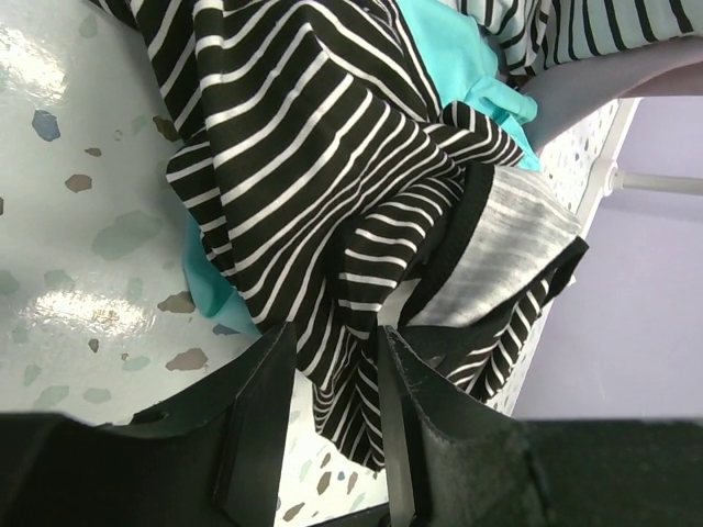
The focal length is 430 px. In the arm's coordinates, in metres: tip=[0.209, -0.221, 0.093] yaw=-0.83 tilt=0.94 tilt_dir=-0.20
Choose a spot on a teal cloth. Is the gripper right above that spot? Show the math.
Teal cloth: pixel (459, 60)
Where the gripper would land: (308, 325)
Offset right in the picture ≈ 0.186 m
Offset up in the picture ≈ 0.109 m
Picture right, in the arm's axes = (cos(yaw), sin(yaw)) = (cos(-0.83), sin(-0.83)) = (0.675, -0.738)
Picture up, in the arm's axes = (-sin(yaw), cos(yaw)) = (0.738, 0.675)
Move = offset right * picture right + offset up * picture up = 0.186 * (0.675, -0.738) + 0.109 * (0.738, 0.675) = (0.206, -0.064) m
Goal = tip + move = (0.209, -0.221) + (0.206, -0.064) = (0.415, -0.285) m
Length of the move = sqrt(0.206^2 + (-0.064)^2) = 0.216 m
Lined up (within 0.02 m)? 0.216 >= 0.02, so no
